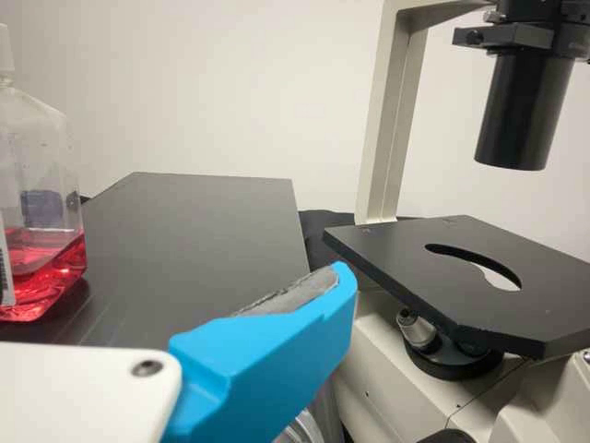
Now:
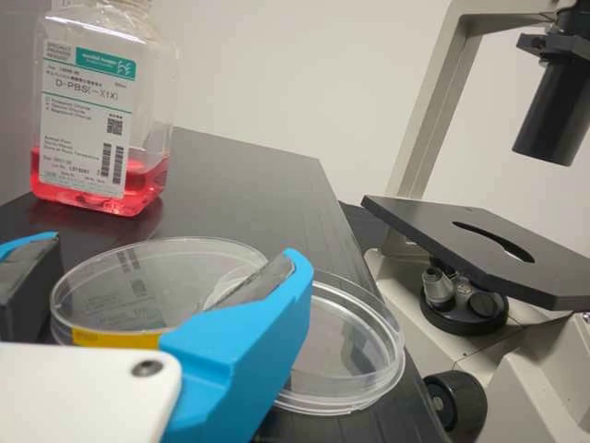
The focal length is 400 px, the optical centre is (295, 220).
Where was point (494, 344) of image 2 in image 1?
[492, 387]
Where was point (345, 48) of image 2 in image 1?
[308, 54]
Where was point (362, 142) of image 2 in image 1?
[344, 146]
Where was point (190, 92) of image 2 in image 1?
[158, 126]
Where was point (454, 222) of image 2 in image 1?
[427, 246]
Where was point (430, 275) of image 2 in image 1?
[404, 318]
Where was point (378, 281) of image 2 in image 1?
[357, 319]
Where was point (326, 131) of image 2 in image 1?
[304, 141]
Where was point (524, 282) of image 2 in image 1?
[504, 329]
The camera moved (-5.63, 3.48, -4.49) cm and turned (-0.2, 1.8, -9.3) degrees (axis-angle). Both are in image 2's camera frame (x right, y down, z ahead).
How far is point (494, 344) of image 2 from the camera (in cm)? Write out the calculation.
Match in image 1: (492, 387)
Lens distortion: small
Without the rotation = (492, 387) rotated by (0.2, -1.8, 9.3) degrees = (448, 411)
Disparity in y = 411 - 344 = 67 px
Pixels from centre = 411 - 220 = 191 px
Depth = (focal length * move down - pixels from centre * move ahead) / disparity = (400 * 3.48 - 191 * (-4.49)) / 67 = (1392 - (-857.59)) / 67 = 2249.59 / 67 = 33.6 cm
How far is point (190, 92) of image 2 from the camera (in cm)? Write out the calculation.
Match in image 1: (158, 126)
Lens distortion: small
Without the rotation = (158, 126) rotated by (0.2, -1.8, 9.3) degrees = (161, 101)
Disparity in x = 161 - 190 = -29 px
Pixels from centre = 161 - 295 = -134 px
Depth = (focal length * move right - pixels from centre * move ahead) / disparity = (400 * (-5.63) - (-134) * (-4.49)) / (-29) = (-2252 - 601.66) / (-29) = -2853.66 / (-29) = 98.4 cm
